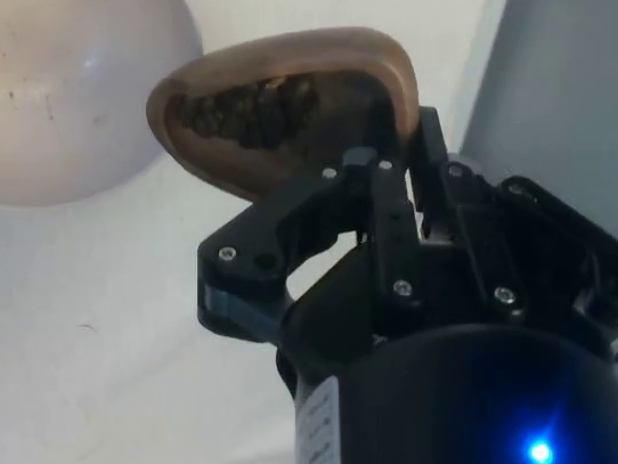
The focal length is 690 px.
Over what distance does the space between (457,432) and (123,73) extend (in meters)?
0.261

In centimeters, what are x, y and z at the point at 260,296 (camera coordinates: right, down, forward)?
(-1.0, 1.4, 14.7)

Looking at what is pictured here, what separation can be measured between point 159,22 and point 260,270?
208 mm

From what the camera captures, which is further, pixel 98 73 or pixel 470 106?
pixel 470 106

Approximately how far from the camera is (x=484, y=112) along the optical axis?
0.530 meters

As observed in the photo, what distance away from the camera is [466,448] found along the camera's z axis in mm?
102

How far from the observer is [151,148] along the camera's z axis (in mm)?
346

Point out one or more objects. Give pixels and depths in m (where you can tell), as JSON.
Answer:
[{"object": "cup", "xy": [289, 104]}, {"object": "bowl", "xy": [55, 75], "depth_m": 0.305}]

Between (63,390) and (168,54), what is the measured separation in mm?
217

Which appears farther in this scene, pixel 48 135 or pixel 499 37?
pixel 499 37

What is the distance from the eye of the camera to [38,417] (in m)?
0.421

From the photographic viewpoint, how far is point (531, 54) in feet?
1.645

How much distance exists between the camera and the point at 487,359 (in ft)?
0.373

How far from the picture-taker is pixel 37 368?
0.399 m

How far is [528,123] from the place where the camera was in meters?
0.524

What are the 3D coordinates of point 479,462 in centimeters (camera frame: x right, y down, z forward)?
(2.5, 3.3, 10.1)

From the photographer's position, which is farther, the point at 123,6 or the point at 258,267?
the point at 123,6

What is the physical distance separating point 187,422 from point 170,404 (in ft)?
0.095
